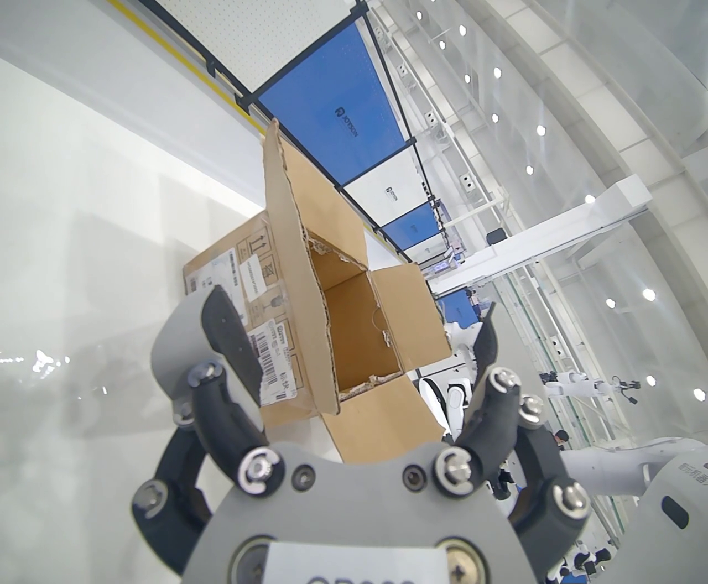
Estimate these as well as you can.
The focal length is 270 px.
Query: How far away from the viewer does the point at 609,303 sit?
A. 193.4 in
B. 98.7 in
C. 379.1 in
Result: A
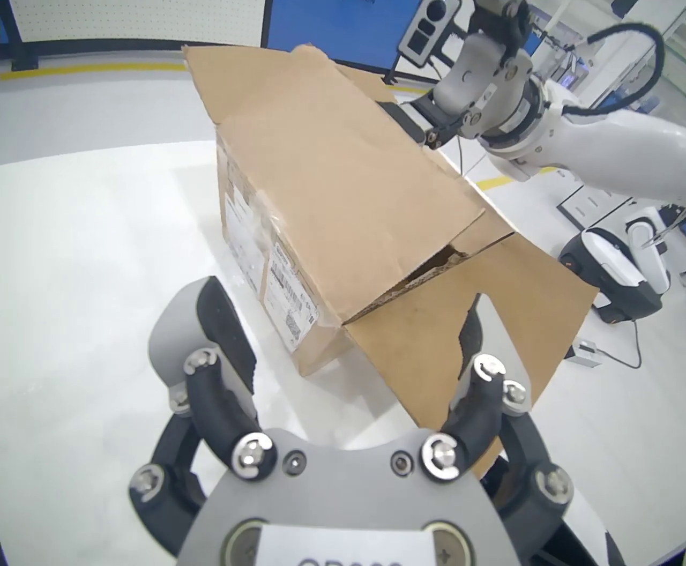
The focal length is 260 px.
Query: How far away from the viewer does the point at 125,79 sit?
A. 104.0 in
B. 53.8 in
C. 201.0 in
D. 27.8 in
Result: B
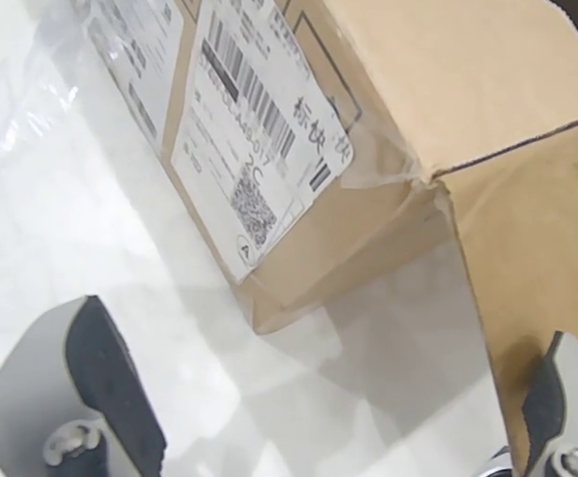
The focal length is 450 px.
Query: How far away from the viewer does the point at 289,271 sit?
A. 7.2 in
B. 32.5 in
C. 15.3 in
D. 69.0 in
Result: A
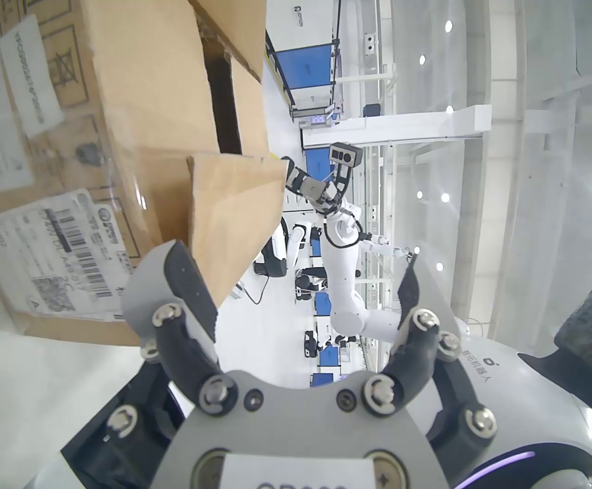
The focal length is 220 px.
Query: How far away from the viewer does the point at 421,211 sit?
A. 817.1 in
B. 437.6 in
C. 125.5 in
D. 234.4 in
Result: D
